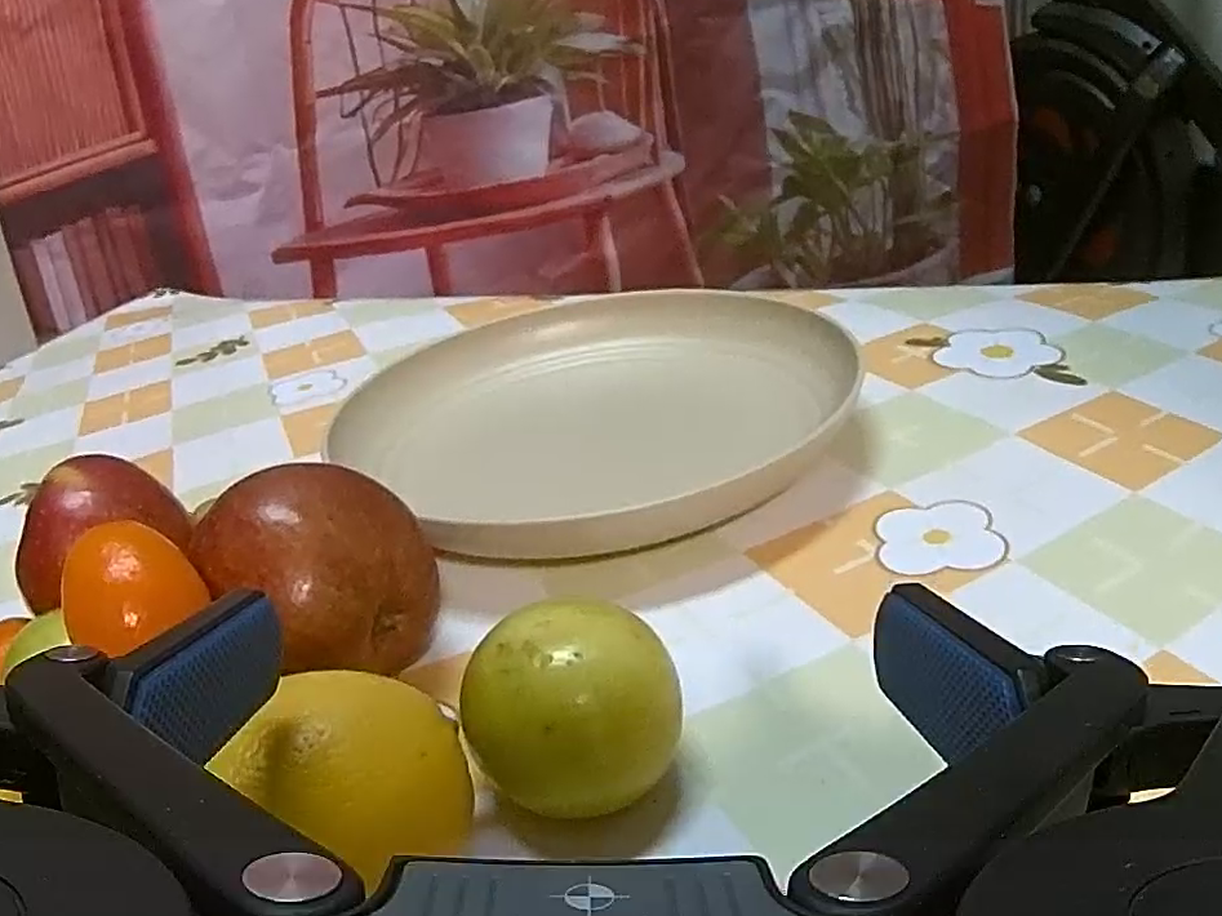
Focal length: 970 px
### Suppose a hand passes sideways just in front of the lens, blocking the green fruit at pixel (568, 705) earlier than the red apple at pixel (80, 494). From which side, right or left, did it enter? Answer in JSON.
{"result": "right"}

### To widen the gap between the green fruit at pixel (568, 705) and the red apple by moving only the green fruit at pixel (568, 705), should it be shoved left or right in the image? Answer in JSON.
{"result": "right"}

